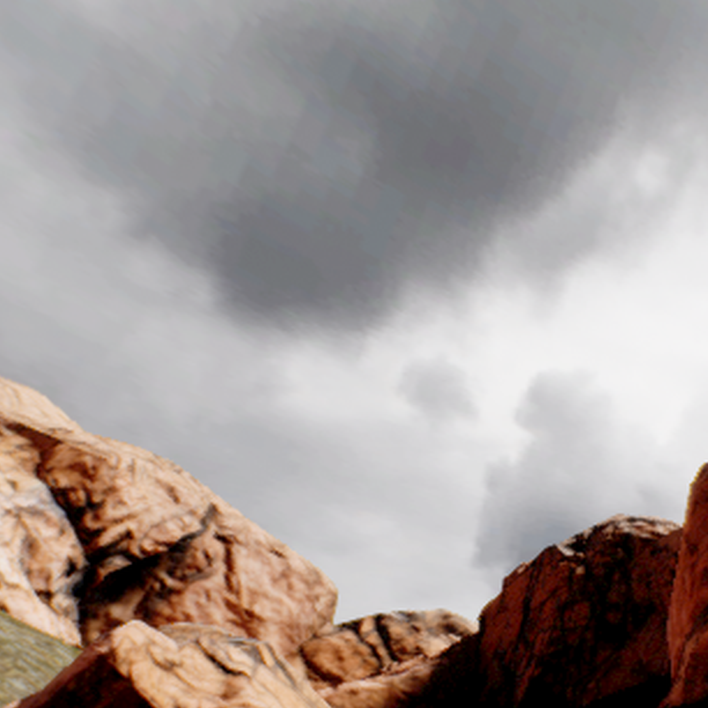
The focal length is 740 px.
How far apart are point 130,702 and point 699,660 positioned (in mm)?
12281

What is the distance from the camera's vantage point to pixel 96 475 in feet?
190

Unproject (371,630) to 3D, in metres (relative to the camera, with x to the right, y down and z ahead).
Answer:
(1.48, 25.24, 65.04)

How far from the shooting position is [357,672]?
59.6 m

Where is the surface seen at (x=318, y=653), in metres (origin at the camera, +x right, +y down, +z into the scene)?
(-3.14, 25.96, 62.16)

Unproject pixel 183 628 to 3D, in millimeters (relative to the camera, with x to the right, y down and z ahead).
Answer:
(-4872, 8095, 21870)

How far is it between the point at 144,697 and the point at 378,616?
176ft

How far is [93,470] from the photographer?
58080 mm

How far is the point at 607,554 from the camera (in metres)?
34.6

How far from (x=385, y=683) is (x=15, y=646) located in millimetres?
16501

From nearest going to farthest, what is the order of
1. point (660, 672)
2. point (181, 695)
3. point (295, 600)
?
point (181, 695), point (660, 672), point (295, 600)

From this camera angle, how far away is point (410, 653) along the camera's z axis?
201ft

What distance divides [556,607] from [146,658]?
2216 cm

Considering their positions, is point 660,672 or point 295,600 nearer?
point 660,672

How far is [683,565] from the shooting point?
17030mm

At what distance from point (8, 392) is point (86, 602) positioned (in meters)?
19.2

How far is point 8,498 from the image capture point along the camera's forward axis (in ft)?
175

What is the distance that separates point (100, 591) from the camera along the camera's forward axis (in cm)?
5735

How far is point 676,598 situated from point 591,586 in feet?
56.3

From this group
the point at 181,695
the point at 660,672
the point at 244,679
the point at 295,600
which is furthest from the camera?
the point at 295,600

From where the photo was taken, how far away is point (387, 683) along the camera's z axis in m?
34.4
